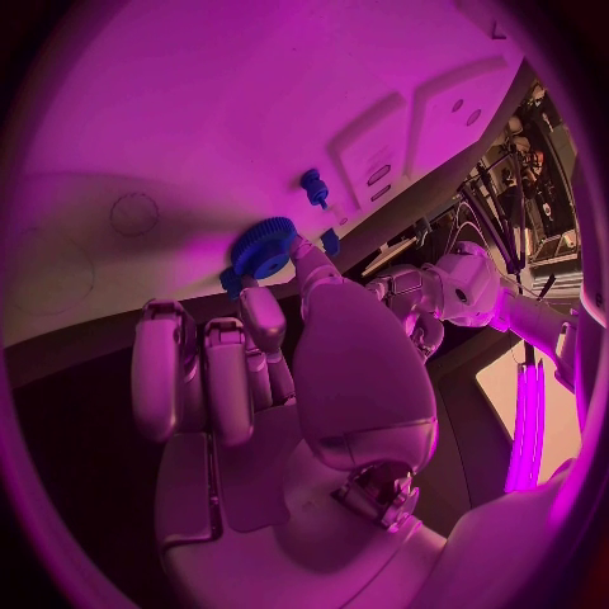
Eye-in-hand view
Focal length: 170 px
### quick q: the small blue peg at (314, 189) under 20 centimeters from the cam? Format: JSON
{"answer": true}

### Range to the gear at (263, 245) in cm? Format: JSON
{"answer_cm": 13.1}

### From the camera's point of view, how much farther is pixel (261, 263) than pixel (369, 140) in cm? Format: JSON
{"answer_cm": 4.3}

### I'd like to know which is nearer the camera: pixel (449, 372) or pixel (278, 194). Format: JSON
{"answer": "pixel (278, 194)"}

